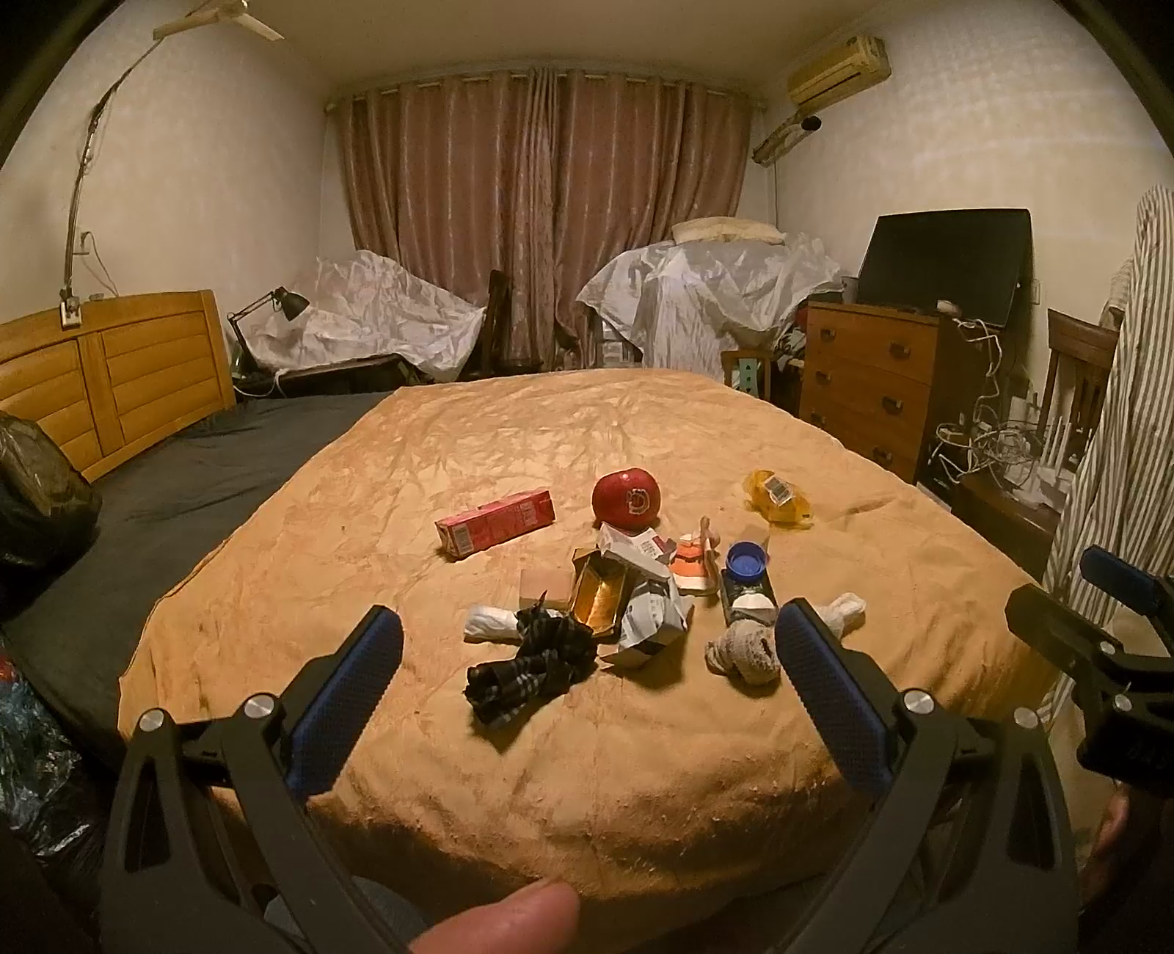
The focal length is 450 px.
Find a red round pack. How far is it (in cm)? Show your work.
Location: (626, 500)
Endpoints: (591, 501), (660, 501)
Size in the image = 660 - 591 = 69 px
True size ≈ 7.7 cm
Depth = focal length * true size / size in the image = 450 * 7.7 / 69 = 50.2 cm
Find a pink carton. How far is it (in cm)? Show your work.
Location: (495, 519)
Endpoints: (441, 543), (552, 504)
Size in the image = sqrt((552 - 441)^2 + (543 - 504)^2) = 118 px
True size ≈ 13.5 cm
Depth = focal length * true size / size in the image = 450 * 13.5 / 118 = 51.5 cm
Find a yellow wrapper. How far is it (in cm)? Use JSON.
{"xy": [777, 500], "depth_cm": 50.1}
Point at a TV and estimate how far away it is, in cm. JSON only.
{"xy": [946, 265], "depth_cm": 113.1}
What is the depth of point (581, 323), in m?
2.50
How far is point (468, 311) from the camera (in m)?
2.31
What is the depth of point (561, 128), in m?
2.10
